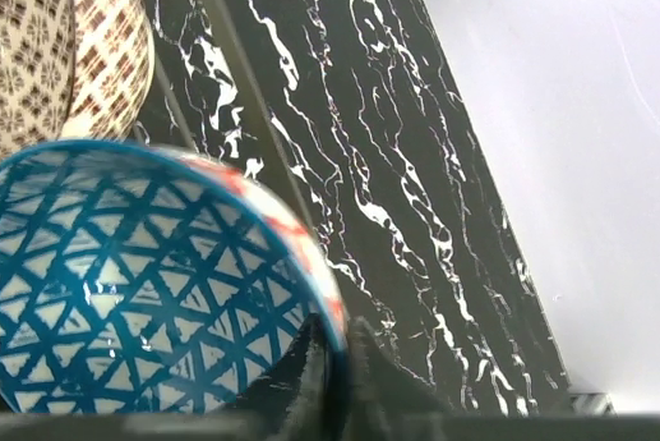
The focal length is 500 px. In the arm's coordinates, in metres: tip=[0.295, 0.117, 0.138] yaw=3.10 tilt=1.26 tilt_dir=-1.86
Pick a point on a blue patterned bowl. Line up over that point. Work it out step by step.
Blue patterned bowl: pixel (123, 299)
Spot straight below the gripper: (176, 368)
Offset right in the picture ≈ -0.048 m
Offset up in the picture ≈ 0.014 m
Picture right, in the arm's axes = (cos(yaw), sin(yaw)) = (cos(3.10), sin(3.10)) = (-0.999, 0.042)
Picture up, in the arm's axes = (-sin(yaw), cos(yaw)) = (-0.042, -0.999)
Move = offset right × picture right + offset up × picture up = -0.048 × (-0.999, 0.042) + 0.014 × (-0.042, -0.999) = (0.047, -0.016) m
New position = tip + move = (0.295, 0.117) + (0.047, -0.016) = (0.342, 0.101) m
Length of the move = √(0.047² + (-0.016)²) = 0.050 m
Lined up to begin with (within 0.02 m)? 0.050 ≥ 0.02, so no
